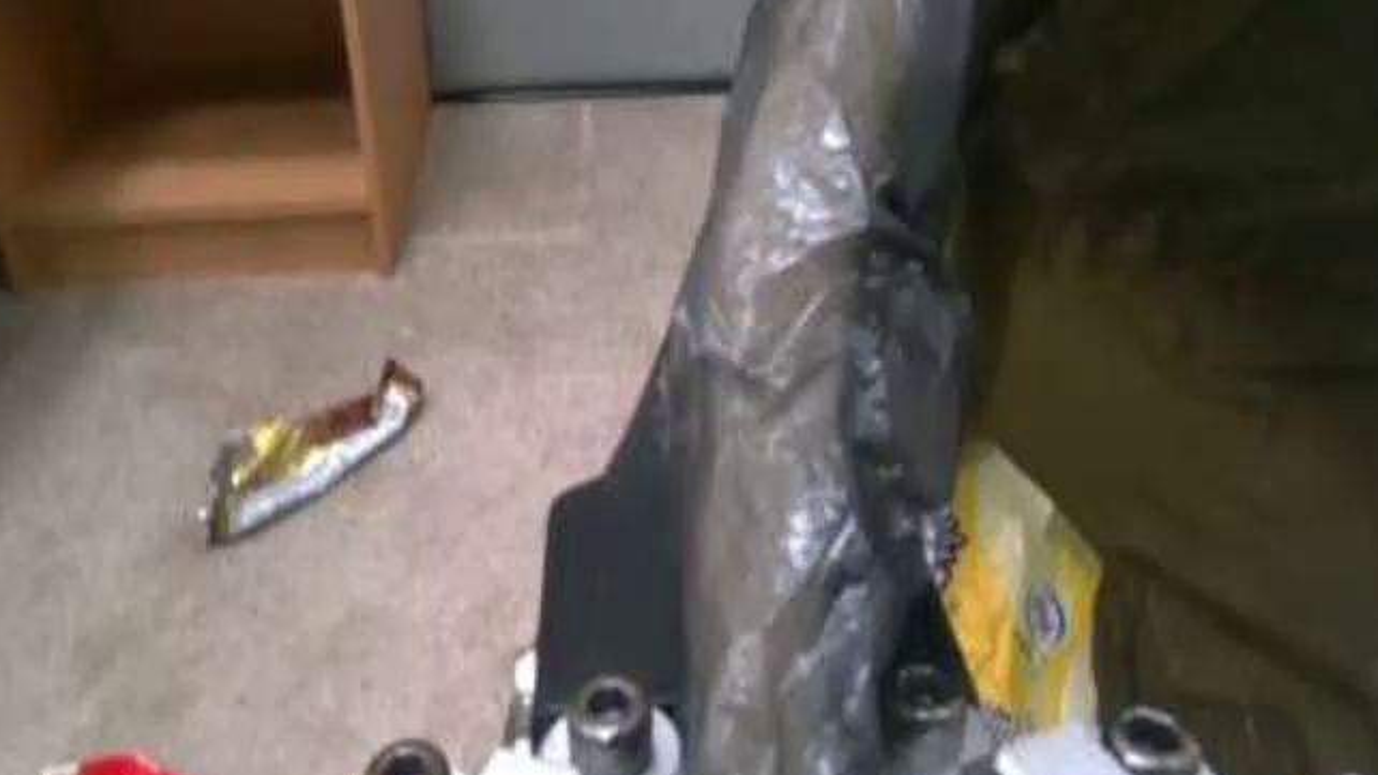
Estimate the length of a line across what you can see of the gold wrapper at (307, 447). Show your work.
Actual size ≈ 18.8 cm
Edge pixels: (206, 503), (421, 385)
Size in the image = √((421 − 206)² + (503 − 385)²) = 245 px
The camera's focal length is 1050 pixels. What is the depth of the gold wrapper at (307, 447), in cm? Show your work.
Distance = focal length × actual size / size in the image = 1050 × 18.8 / 245 = 80.6 cm
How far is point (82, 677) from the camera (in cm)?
72.5
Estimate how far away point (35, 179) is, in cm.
105.5
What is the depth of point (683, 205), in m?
1.119
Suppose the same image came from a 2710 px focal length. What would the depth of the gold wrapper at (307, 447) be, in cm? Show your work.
Distance = focal length × actual size / size in the image = 2710 × 18.8 / 245 = 208.0 cm
